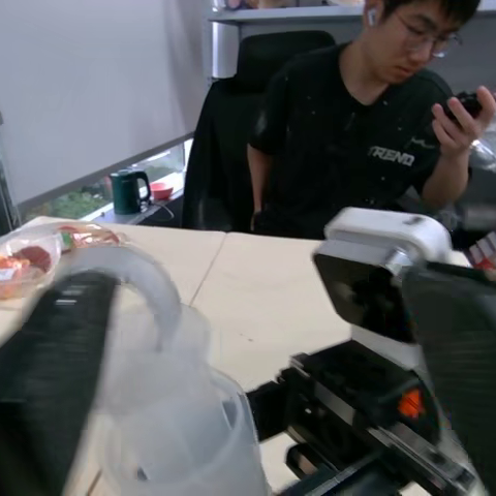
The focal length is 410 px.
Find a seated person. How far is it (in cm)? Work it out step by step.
Position in the image: (376, 124)
Edges: (253, 126), (495, 108)
Size in pixels = √((495 - 253)² + (126 - 108)²) = 243 px
True size ≈ 47.7 cm
Depth = focal length · true size / size in pixels = 410 · 47.7 / 243 = 80.5 cm
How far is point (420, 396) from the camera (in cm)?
15.6
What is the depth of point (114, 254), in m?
0.098
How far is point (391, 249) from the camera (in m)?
0.149
